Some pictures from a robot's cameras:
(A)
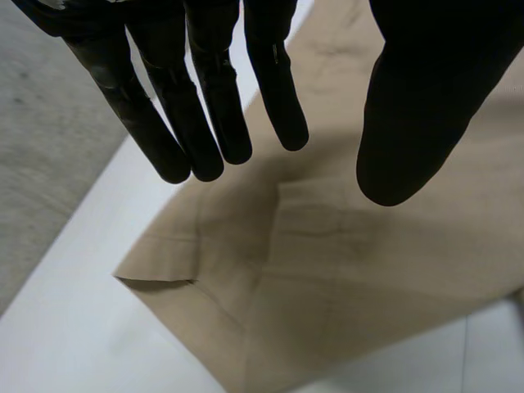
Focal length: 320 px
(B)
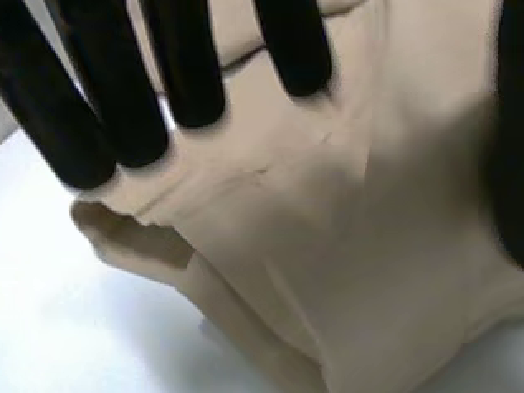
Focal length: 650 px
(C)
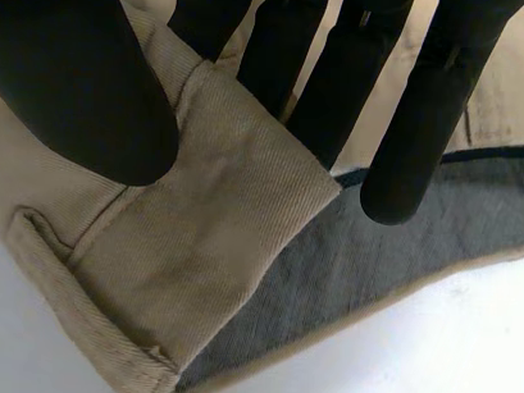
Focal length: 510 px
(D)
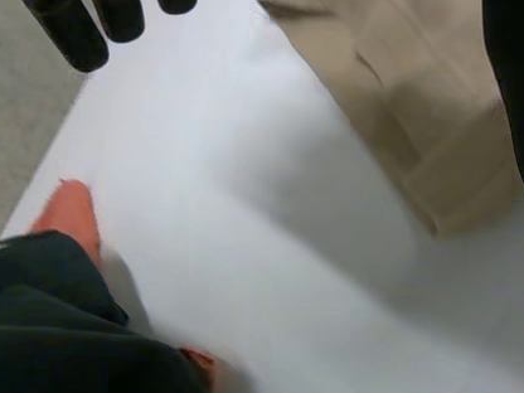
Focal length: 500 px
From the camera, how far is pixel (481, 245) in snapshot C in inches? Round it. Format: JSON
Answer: {"answer_in": 8}
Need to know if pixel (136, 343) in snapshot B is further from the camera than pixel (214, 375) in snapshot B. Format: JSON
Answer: {"answer": true}
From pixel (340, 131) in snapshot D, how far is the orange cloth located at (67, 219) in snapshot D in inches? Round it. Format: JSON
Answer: {"answer_in": 11}
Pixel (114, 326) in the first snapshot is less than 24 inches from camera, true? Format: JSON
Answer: {"answer": true}
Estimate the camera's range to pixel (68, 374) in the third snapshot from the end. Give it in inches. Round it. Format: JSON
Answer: {"answer_in": 10}
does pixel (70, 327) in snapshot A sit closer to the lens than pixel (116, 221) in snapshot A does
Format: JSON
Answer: {"answer": true}
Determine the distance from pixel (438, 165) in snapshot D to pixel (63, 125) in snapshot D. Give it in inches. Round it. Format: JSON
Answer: {"answer_in": 19}
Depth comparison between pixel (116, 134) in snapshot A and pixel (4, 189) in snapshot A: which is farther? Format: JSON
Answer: {"answer": "pixel (116, 134) in snapshot A"}
